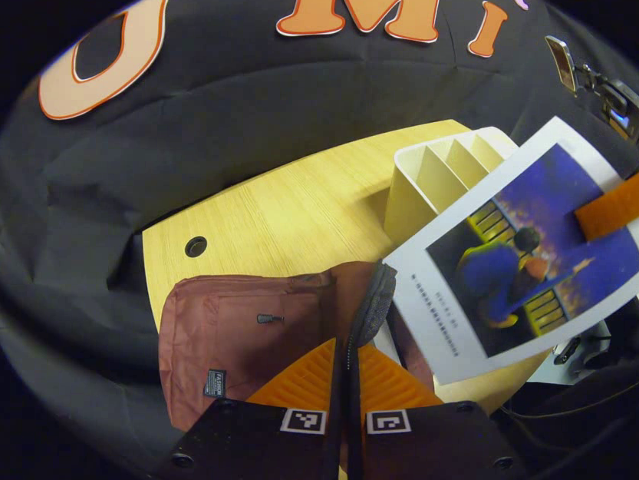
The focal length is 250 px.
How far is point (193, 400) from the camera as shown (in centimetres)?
22.2

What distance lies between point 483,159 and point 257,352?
1.899 ft

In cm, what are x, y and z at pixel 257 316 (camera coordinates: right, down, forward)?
(-9.0, 12.1, 32.6)

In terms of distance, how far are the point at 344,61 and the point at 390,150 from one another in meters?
0.355

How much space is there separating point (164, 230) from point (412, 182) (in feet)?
1.860

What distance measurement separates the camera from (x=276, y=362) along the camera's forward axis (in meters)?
0.290

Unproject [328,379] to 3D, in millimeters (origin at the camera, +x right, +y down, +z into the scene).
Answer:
(3, 71, 95)

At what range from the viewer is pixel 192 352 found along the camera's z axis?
27.6 cm

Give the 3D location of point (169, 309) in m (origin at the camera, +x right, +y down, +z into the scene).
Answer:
(-0.228, 0.115, 0.307)

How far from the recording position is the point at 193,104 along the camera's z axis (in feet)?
1.050

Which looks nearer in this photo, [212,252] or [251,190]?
[212,252]

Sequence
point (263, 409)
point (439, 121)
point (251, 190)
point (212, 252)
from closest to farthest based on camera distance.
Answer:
1. point (263, 409)
2. point (212, 252)
3. point (251, 190)
4. point (439, 121)

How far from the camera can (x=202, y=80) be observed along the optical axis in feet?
0.928

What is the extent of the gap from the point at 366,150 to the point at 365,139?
0.067m

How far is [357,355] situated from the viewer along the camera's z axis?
11.6cm

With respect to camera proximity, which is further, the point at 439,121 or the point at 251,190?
the point at 439,121

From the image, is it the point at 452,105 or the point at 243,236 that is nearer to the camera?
the point at 243,236

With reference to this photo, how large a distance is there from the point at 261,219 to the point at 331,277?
0.252 metres

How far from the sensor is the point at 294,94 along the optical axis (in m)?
0.400

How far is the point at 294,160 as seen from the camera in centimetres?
62.9

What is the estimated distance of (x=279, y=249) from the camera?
48.2 cm

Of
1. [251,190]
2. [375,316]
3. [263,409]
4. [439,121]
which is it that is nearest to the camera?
[263,409]

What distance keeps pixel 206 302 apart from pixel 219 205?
0.321m
